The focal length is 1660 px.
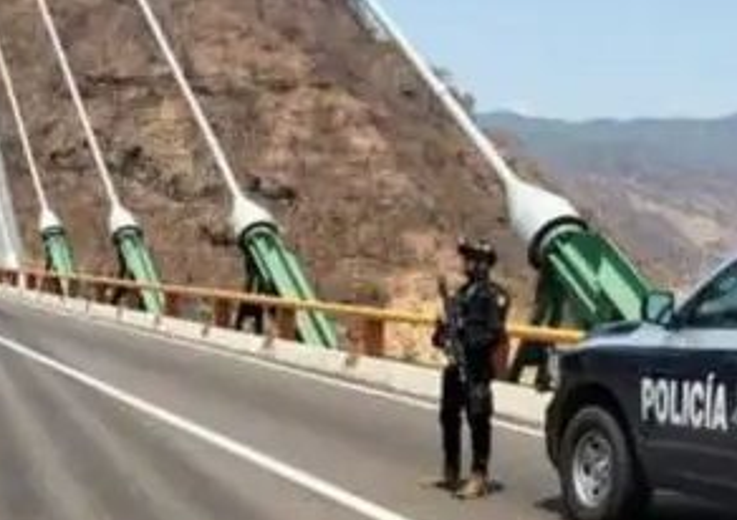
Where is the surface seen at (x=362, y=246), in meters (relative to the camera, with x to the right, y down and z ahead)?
(-0.27, -0.60, 72.48)

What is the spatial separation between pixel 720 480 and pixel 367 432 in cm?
681

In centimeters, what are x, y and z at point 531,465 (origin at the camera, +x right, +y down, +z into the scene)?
(123, 156, 1246)

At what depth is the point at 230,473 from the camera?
1156 cm

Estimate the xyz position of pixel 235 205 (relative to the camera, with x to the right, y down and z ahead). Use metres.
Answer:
(-2.71, -1.10, 34.14)

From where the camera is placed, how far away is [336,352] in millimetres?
23172

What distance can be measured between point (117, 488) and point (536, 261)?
10080 mm

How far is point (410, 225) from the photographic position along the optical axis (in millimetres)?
74056

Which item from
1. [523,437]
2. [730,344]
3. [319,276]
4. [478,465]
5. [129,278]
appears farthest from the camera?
[319,276]

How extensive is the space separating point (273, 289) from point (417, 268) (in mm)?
39003

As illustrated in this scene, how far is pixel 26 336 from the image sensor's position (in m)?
27.9

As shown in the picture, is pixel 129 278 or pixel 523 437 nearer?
pixel 523 437

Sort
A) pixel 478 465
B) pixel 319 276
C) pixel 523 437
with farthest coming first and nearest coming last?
pixel 319 276, pixel 523 437, pixel 478 465

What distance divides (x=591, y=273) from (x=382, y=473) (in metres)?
8.15

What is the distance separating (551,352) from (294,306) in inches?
343

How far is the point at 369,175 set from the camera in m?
78.2

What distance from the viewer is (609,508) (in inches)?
356

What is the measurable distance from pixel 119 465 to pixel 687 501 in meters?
4.15

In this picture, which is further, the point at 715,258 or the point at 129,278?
the point at 129,278

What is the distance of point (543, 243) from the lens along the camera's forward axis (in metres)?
19.9

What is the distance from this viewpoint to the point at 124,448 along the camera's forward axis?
1293 centimetres

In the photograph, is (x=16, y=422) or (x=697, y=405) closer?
(x=697, y=405)

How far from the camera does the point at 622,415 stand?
9140 millimetres
